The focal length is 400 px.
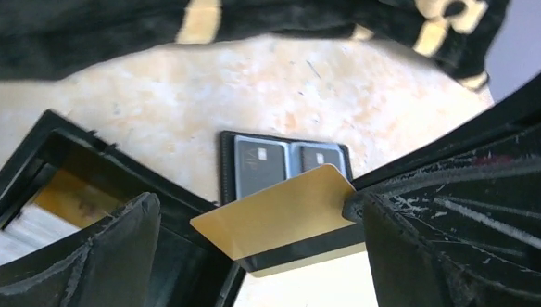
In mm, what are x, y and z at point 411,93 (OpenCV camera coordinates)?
(190, -81, 543)

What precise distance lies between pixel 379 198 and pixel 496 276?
6.5 cm

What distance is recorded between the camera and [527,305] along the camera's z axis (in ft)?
0.191

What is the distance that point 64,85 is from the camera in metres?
0.303

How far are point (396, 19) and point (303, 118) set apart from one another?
6.59 inches

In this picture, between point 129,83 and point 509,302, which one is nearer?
point 509,302

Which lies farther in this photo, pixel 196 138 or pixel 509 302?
pixel 196 138

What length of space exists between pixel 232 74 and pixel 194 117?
0.064m

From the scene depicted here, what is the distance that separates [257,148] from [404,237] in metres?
0.273

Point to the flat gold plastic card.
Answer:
(286,217)

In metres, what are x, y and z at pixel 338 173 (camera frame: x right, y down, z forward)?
(0.026, 0.008, 0.157)

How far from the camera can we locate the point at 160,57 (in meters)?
0.354

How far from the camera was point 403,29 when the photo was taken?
48.2 cm

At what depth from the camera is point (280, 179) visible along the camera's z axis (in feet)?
1.254

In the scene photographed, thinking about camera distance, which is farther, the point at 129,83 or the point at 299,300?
the point at 299,300

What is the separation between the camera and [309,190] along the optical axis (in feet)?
0.538

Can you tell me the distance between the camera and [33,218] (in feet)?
0.666

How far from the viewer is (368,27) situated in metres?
0.463
